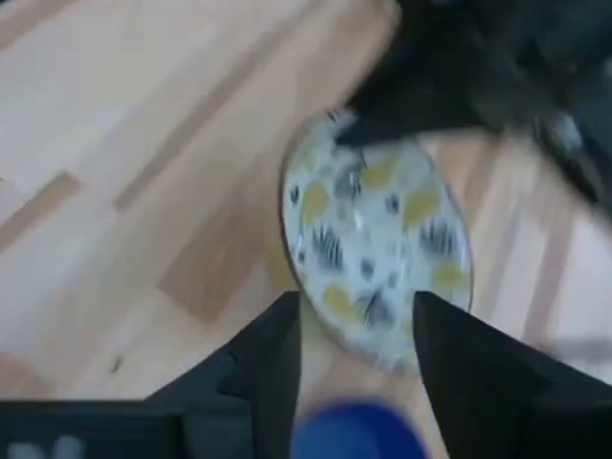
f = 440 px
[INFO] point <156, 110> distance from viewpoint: 30.9 cm.
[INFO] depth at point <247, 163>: 33.2 cm.
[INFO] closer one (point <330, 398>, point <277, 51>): Point <330, 398>.
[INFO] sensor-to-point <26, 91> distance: 27.2 cm.
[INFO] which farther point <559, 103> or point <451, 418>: Point <559, 103>.
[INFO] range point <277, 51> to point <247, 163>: 11.4 cm.
